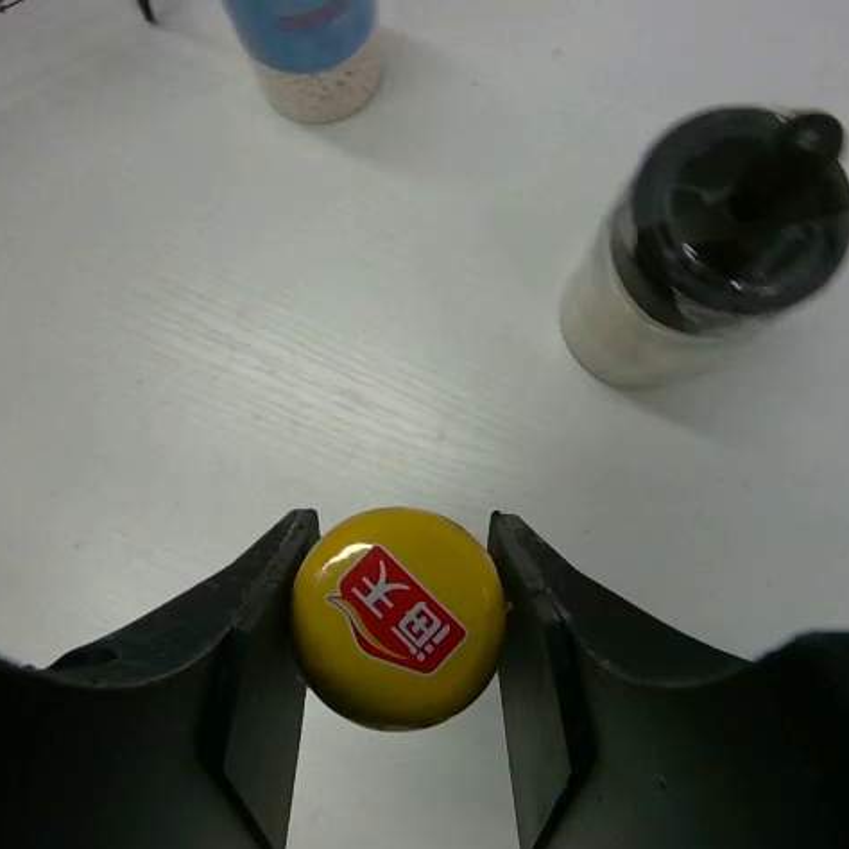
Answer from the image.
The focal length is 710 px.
[request] How wide is the yellow cap, so I know how far to open the claw?
[reply] 1.0 in, roughly.
[request] distance from the yellow cap @ <398, 599> to the blue-labelled jar @ <314, 49>?
[reply] About 9.3 in apart.
[request] In this image, which is closer: the blue-labelled jar @ <314, 49> or the yellow cap?
[reply] The yellow cap.
